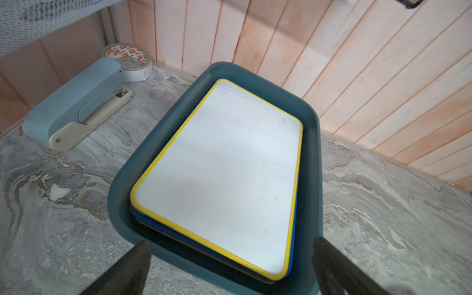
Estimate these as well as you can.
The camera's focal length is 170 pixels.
Operator: Determine whether the whiteboard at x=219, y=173 is within 300 mm of the end-effector fingertips.
Robot: yes
Operator: Robot, how far are your fingertips from the storage box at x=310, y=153? Use a full sentence.
Robot: From the end effector fingertips to the storage box it is 255 mm.
Operator: Please estimate how far the pale blue stapler lies ahead of the gripper tips along its pointing axis. Use a full sentence.
Robot: For the fingertips to be even with the pale blue stapler, the arm must advance 170 mm.
Operator: Forward gap along the approach axis between gripper tips and the tape roll? Use a full sentence.
Robot: Measured along the approach axis, the fingertips are short of the tape roll by 329 mm.
Operator: can u tell if the tape roll is left or right of gripper
Use a full sentence.
Robot: Relative to the gripper, the tape roll is on the left.
Operator: If the gripper were to line up with the pale blue stapler, would it shift left or right? Use a full sentence.
Robot: Relative to the end effector, the pale blue stapler falls on the left.
